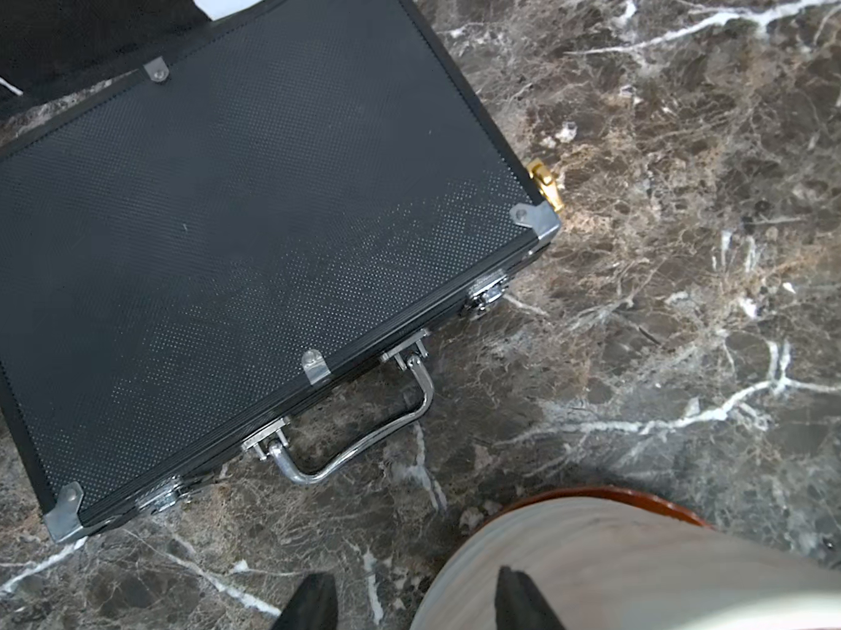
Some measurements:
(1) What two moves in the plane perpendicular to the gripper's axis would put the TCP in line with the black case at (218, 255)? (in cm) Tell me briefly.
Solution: It's 10 cm to the left and 3 cm up.
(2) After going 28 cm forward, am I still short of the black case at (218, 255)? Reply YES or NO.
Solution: NO
